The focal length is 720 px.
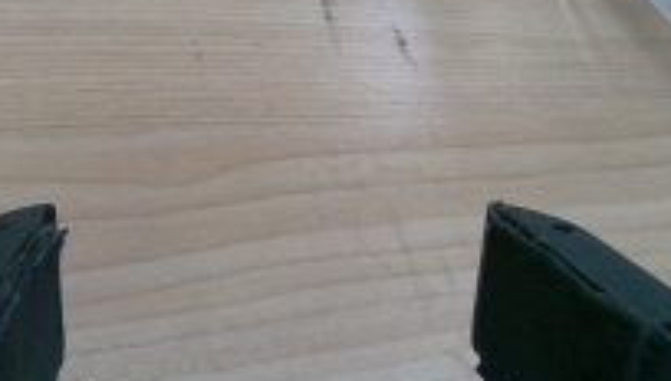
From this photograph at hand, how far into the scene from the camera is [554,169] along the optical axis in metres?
0.209

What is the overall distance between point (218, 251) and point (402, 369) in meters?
0.048

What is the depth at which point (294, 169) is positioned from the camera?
0.605 ft

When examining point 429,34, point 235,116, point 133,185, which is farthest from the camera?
point 429,34

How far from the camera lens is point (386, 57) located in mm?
220

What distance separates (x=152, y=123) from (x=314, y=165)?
0.142 ft

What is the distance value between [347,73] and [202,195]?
0.063m

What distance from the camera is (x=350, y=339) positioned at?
0.522 ft

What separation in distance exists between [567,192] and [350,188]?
6.0 centimetres

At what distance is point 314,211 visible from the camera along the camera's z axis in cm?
17.8

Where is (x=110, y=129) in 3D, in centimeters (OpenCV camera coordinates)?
(-5.7, -1.6, 17.6)

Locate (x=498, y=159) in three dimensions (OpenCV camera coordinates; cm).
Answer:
(4.3, -0.8, 20.6)

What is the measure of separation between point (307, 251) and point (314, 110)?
46 millimetres

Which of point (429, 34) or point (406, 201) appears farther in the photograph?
point (429, 34)

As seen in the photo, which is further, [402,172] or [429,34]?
[429,34]

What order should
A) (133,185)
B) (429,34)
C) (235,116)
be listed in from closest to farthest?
1. (133,185)
2. (235,116)
3. (429,34)

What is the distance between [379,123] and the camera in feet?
0.665

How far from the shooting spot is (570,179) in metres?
0.208

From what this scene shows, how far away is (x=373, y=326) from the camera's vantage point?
0.163 m

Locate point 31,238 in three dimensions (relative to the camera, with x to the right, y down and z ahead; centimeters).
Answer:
(-3.7, 0.6, 8.3)

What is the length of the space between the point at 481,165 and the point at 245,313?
82 millimetres

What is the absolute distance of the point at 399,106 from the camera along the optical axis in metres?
0.209
